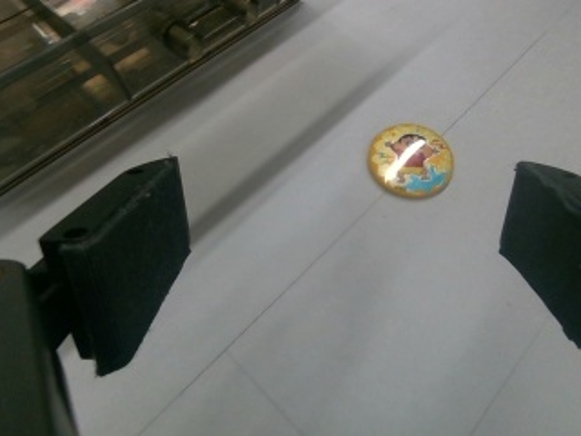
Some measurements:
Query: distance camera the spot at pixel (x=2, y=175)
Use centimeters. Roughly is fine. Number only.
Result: 12
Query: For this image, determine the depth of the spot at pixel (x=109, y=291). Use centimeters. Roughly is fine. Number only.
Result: 7
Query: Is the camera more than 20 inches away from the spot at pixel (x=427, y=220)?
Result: No
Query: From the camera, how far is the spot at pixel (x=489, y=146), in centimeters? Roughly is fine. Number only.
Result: 21
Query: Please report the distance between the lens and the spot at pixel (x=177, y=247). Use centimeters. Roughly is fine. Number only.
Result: 10
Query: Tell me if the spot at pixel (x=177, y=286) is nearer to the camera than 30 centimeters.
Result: Yes
